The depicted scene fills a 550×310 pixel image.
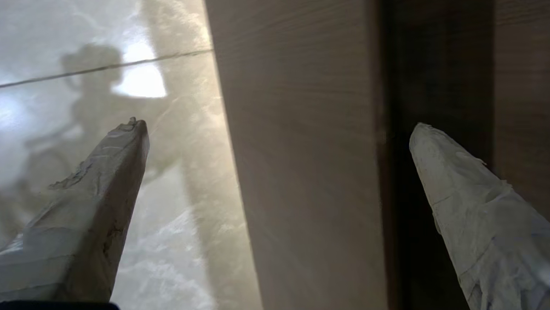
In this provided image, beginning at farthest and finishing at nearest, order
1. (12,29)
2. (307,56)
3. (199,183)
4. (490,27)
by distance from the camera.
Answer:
(199,183)
(12,29)
(307,56)
(490,27)

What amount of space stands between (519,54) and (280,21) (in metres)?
0.116

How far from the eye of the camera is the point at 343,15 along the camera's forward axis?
141mm

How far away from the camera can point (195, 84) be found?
57.8cm

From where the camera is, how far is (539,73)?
0.104 meters

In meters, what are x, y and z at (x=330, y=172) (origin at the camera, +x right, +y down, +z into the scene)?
(0.027, 0.009, 0.178)

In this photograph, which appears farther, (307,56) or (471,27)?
(307,56)

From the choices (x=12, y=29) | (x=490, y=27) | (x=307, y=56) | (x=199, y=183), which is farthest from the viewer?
(x=199, y=183)

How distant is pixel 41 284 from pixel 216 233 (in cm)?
59.6

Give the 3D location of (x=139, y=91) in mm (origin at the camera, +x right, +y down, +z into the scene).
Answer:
(-215, -100, 546)

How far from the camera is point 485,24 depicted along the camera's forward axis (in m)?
0.115

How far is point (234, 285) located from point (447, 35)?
639 millimetres

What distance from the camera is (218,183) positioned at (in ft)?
2.050

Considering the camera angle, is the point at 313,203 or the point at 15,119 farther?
the point at 15,119

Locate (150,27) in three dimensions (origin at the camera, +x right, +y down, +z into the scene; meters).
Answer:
(-0.195, -0.198, 0.535)

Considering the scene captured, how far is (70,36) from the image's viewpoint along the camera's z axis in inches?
19.47

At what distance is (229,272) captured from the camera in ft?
2.187

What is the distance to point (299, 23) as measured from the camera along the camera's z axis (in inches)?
6.74

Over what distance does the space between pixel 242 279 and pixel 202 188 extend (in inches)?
8.06

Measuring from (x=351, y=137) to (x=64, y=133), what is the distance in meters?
0.506

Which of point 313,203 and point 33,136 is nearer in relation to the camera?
point 313,203

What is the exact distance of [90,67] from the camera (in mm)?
512

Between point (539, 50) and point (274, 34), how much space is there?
129 millimetres
